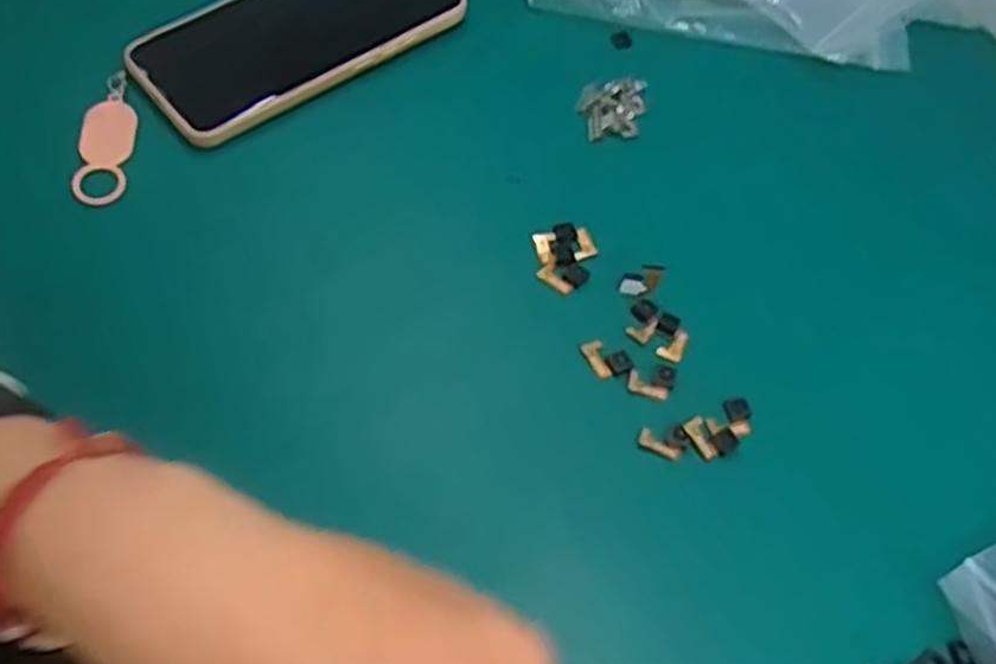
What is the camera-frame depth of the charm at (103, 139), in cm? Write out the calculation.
Edges: (119, 70), (94, 208)
Physical size across the view ≈ 6.5 cm
Apparent size = √((119 - 94)² + (208 - 70)²) = 140 px
Focal length ≈ 920 px
Depth = focal length · physical size / apparent size = 920 · 6.5 / 140 = 42.7 cm
